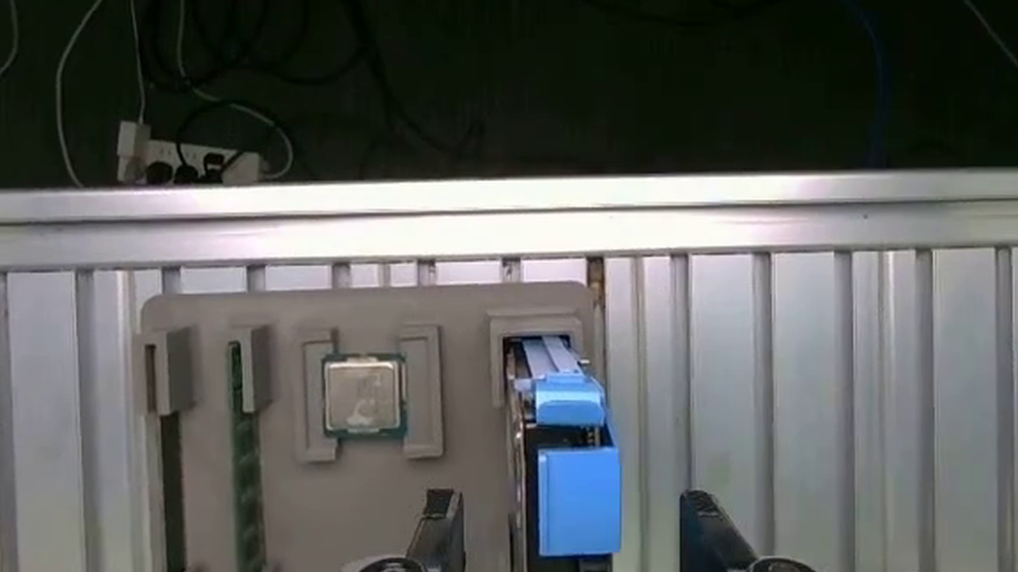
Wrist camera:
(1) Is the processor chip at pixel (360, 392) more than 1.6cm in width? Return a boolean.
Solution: true
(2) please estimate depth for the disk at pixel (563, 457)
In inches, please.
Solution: approximately 6.8in
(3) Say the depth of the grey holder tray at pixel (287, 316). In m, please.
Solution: approximately 0.322m
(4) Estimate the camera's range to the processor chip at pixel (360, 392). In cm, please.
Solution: approximately 31.2cm
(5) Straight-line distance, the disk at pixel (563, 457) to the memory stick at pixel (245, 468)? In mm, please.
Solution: approximately 195mm
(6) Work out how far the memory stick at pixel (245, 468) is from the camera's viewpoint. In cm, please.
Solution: approximately 30.7cm
